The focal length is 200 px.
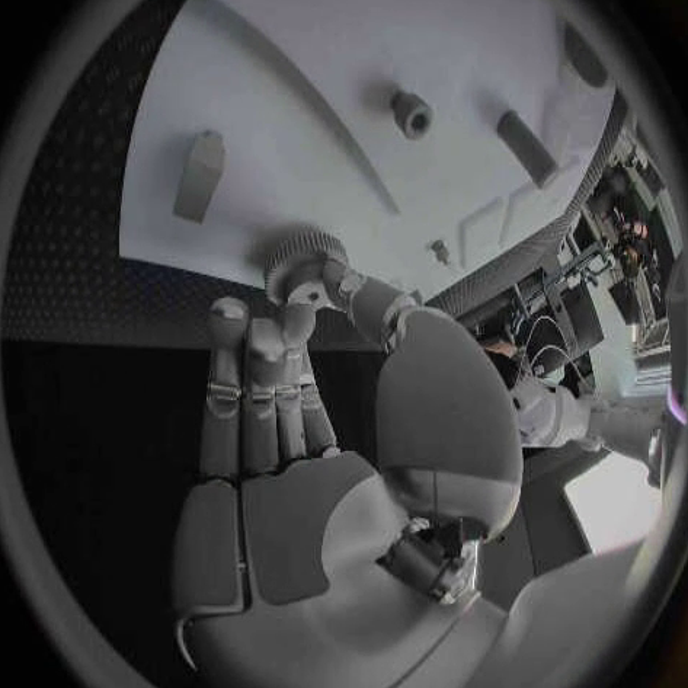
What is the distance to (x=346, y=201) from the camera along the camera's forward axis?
4.33 inches

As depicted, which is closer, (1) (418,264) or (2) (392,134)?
(2) (392,134)

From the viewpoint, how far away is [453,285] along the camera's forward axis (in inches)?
13.01

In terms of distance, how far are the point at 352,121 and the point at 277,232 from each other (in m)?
0.071

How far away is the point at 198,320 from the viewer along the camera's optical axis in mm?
159

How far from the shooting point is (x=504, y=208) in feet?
0.471

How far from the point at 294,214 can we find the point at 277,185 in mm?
21

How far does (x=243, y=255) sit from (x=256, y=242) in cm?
1.3

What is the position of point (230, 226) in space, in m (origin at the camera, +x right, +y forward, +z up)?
(-0.065, 0.094, 0.054)

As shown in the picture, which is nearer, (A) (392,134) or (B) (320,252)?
(A) (392,134)

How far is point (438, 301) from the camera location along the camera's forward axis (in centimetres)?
39.1

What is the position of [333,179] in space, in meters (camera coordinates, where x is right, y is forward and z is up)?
(-0.005, 0.094, 0.073)

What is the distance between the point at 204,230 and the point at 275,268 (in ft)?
0.157

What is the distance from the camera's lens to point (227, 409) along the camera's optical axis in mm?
78

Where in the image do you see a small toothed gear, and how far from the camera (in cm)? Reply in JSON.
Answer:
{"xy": [304, 264], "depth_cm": 12.1}

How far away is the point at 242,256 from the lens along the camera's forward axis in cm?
11.8

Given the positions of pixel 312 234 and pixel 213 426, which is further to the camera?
pixel 312 234

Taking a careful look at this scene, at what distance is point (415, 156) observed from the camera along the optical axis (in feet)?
0.288
